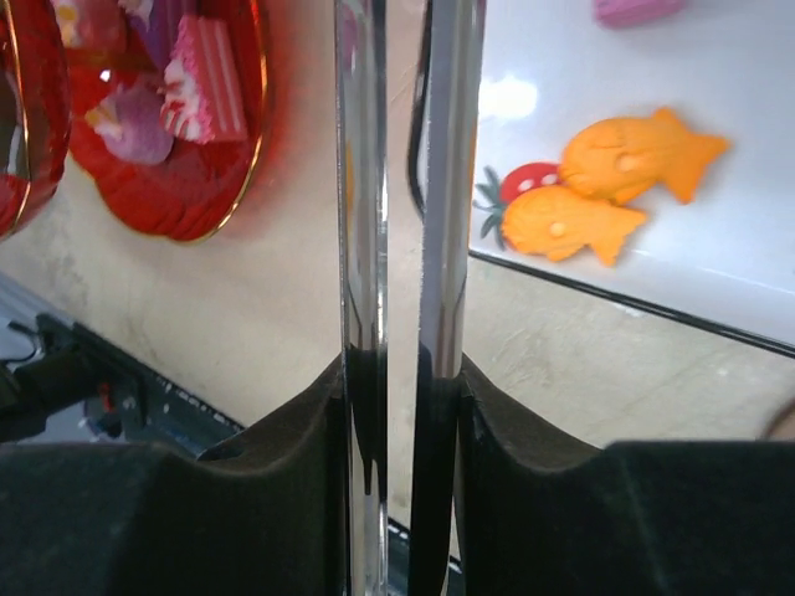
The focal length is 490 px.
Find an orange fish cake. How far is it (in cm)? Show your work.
Location: (550, 222)
Edges: (506, 208), (622, 245)
Size in the image = sqrt((622 - 506)^2 + (245 - 208)^2) = 122 px
Actual size ≈ 5.5 cm
Distance from the camera = focal length * actual size / size in the image = 490 * 5.5 / 122 = 22.1 cm
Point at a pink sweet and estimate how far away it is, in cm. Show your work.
Location: (203, 108)
Edges: (165, 81), (238, 76)
Size in the image = sqrt((238 - 165)^2 + (81 - 76)^2) = 73 px
Actual size ≈ 4.3 cm
Distance from the camera = focal length * actual size / size in the image = 490 * 4.3 / 73 = 28.9 cm
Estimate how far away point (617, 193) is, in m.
0.204
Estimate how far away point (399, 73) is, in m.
0.260
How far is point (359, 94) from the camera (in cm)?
9.1
